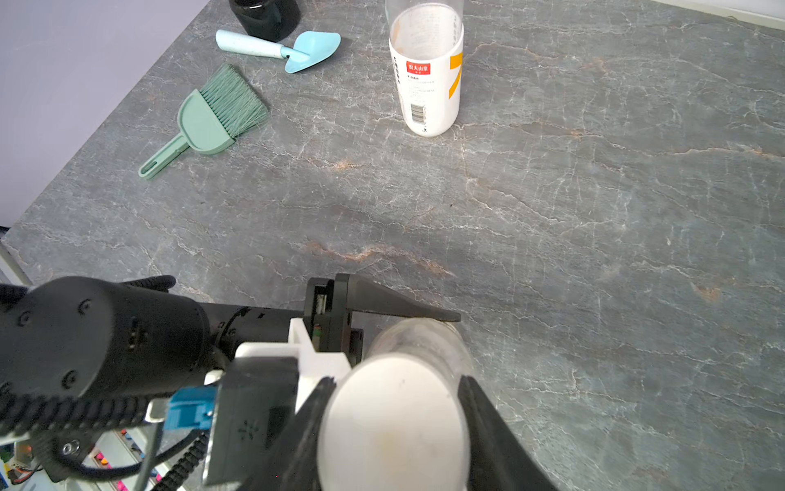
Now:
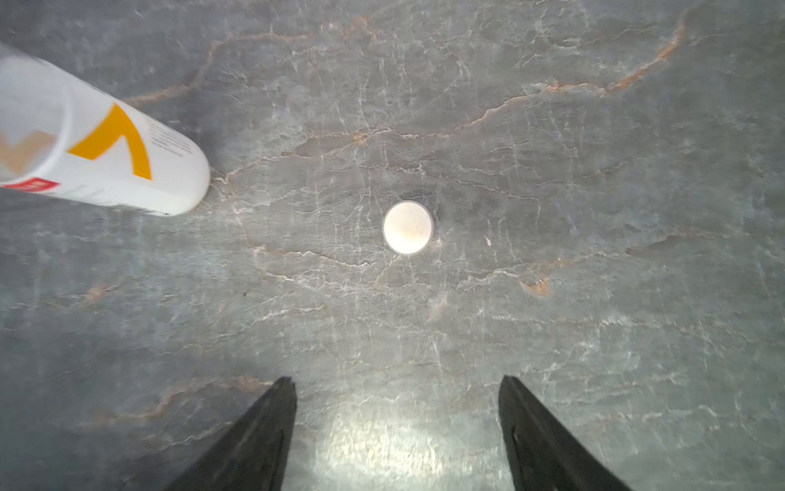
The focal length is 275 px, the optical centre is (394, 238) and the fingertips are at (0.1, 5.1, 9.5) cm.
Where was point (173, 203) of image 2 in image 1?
[437, 123]
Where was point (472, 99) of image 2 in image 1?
[679, 138]
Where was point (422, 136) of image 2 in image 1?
[629, 149]
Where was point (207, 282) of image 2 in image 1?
[424, 187]
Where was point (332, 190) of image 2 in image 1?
[542, 161]
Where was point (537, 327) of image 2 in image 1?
[700, 323]
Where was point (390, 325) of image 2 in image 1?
[563, 270]
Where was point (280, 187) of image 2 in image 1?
[501, 145]
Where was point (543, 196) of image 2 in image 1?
[729, 226]
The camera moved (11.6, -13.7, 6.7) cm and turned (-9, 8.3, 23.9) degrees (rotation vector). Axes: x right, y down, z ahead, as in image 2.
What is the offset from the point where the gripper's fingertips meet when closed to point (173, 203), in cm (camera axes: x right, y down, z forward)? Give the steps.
In image 1: (437, 123)
Lens distortion: small
Without the rotation = (437, 123) rotated by (9, -8.3, -23.9) degrees = (336, 69)
Parallax in x = 336 - 173 = 163 px
Pixels from centre = 336 - 394 = -58 px
Depth = (focal length * move right - pixels from centre * move ahead) / parallax = (275 * 11.6 - (-58) * 6.7) / 163 = (3190 - (-388.6)) / 163 = 3578.6 / 163 = 22.0 cm
Right of the camera ≈ -17.7 cm
Down from the camera ≈ -2.6 cm
Offset = (right, down, depth) - fingertips = (-17.7, -2.6, 22.0) - (0.1, 5.1, 9.5) = (-17.8, -7.7, 12.5) cm
Between the fingers? no
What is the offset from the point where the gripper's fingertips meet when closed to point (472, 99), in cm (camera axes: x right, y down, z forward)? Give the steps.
In image 1: (679, 138)
Lens distortion: small
Without the rotation = (679, 138) rotated by (9, -8.3, -23.9) degrees = (562, 2)
Parallax in y = 2 - 99 = -97 px
Pixels from centre = 2 - 238 = -236 px
Depth = (focal length * move down - pixels from centre * move ahead) / parallax = (275 * (-13.7) - (-236) * 6.7) / (-97) = (-3767.5 - (-1581.2)) / (-97) = -2186.3 / (-97) = 22.5 cm
Right of the camera ≈ 6.3 cm
Down from the camera ≈ -10.6 cm
Offset = (right, down, depth) - fingertips = (6.3, -10.6, 22.5) - (0.1, 5.1, 9.5) = (6.2, -15.7, 13.0) cm
Between the fingers? no
